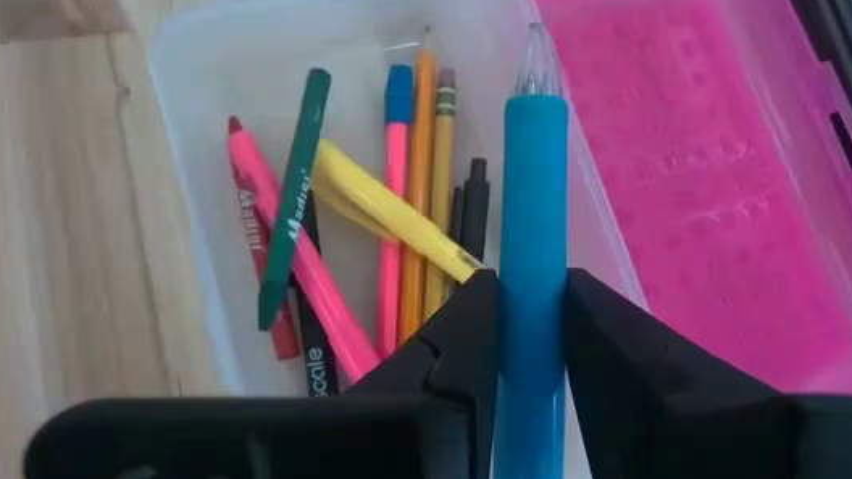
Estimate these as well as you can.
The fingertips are 98 millimeters off the table.
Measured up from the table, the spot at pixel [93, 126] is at 0 millimeters.
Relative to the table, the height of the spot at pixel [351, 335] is 23 millimeters.
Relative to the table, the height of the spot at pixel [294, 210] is 25 millimeters.
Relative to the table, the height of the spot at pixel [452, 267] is 21 millimeters.
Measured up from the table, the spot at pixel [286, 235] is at 26 millimeters.
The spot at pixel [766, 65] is 18 millimeters above the table.
